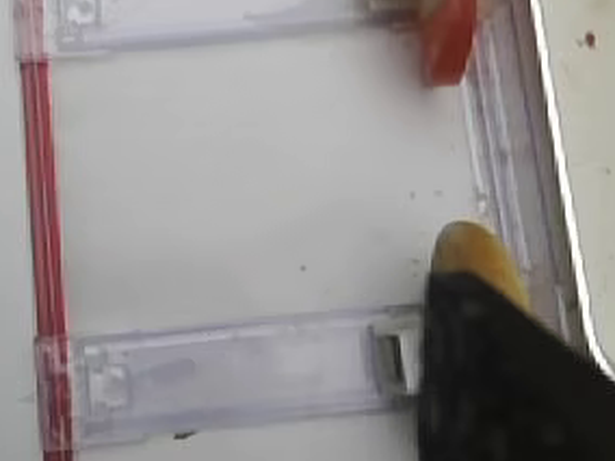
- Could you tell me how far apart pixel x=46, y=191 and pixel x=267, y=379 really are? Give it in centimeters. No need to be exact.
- Estimated: 11 centimeters.
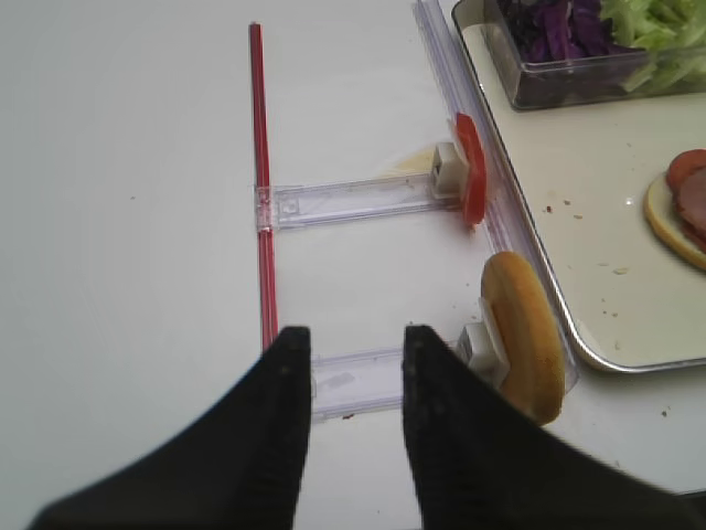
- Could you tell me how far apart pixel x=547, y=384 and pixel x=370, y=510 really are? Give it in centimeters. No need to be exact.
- Estimated: 12 centimeters.
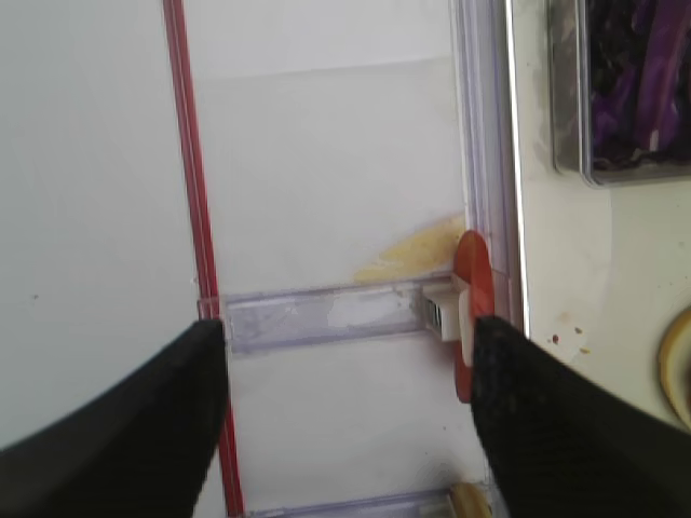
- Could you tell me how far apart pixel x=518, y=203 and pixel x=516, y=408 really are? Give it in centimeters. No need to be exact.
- Estimated: 24 centimeters.
